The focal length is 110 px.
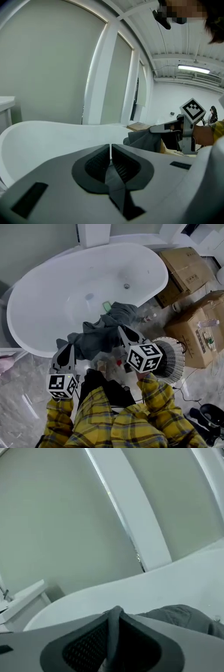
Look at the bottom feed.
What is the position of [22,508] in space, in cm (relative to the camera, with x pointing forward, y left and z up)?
(90.0, 88.0, 49.4)

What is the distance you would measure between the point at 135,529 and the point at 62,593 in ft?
2.930

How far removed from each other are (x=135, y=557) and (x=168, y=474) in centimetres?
78.8

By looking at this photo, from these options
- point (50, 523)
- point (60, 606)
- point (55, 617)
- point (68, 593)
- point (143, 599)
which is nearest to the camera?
point (55, 617)

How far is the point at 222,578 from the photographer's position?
21.85 inches

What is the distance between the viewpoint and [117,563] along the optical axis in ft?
3.223

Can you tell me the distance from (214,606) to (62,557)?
1.276 metres

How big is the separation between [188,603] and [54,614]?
3.019 ft

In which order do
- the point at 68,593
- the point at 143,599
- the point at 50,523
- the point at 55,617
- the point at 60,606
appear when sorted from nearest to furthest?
the point at 55,617 < the point at 60,606 < the point at 143,599 < the point at 50,523 < the point at 68,593

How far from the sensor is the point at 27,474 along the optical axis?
827 millimetres

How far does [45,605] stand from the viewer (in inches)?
31.66

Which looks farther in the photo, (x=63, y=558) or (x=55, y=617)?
(x=63, y=558)

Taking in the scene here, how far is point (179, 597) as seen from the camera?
2.403 feet

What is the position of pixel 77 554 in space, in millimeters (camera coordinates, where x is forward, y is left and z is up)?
(977, 297, 46)

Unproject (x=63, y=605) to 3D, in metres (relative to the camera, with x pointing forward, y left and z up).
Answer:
(0.720, 0.336, -0.308)

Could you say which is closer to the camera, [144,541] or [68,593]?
[144,541]

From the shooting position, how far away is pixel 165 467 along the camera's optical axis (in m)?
0.764

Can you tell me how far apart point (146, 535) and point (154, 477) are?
54.1cm

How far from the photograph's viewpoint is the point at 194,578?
2.235 feet

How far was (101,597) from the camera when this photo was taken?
81.7 centimetres

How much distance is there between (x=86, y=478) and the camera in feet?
2.765

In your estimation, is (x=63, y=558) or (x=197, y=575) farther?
(x=63, y=558)

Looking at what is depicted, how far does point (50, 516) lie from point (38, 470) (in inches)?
19.64
